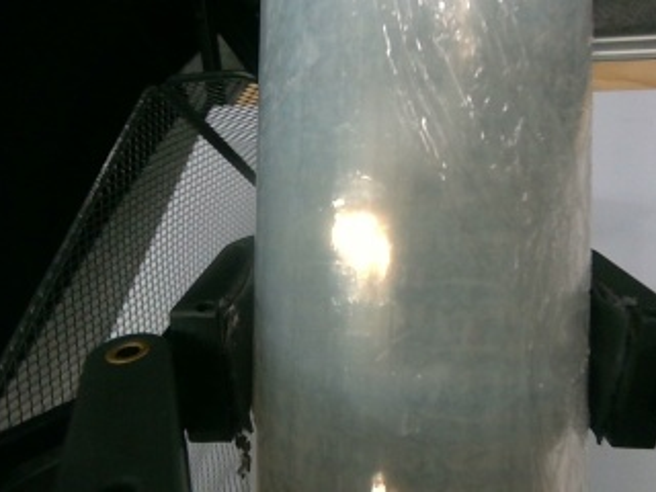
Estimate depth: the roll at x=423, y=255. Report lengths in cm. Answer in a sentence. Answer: Looking through the camera, the roll at x=423, y=255 is about 6.3 cm away.
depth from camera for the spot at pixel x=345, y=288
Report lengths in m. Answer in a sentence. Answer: Relative to the camera, the spot at pixel x=345, y=288 sits at a depth of 0.066 m.
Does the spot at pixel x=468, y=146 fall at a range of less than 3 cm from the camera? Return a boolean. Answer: False
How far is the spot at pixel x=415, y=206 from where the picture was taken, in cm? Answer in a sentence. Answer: The spot at pixel x=415, y=206 has a depth from the camera of 6.3 cm.
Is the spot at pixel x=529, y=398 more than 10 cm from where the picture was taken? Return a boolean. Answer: False
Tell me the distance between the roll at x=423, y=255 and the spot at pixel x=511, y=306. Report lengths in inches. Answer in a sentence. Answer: Between the roll at x=423, y=255 and the spot at pixel x=511, y=306, the distance is 0.6 in.
